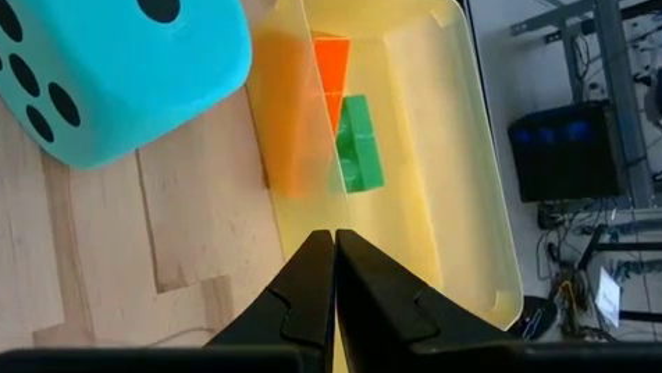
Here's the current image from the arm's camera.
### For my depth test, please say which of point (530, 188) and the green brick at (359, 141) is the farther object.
Point (530, 188).

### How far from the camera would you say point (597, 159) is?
Roughly 224 centimetres.

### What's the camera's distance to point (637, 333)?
Roughly 312 centimetres.

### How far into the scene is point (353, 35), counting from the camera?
Roughly 36 centimetres.

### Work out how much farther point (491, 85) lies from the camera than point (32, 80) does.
Roughly 232 centimetres.

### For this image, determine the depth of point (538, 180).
Roughly 243 centimetres.

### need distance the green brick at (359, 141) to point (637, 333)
Roughly 360 centimetres.

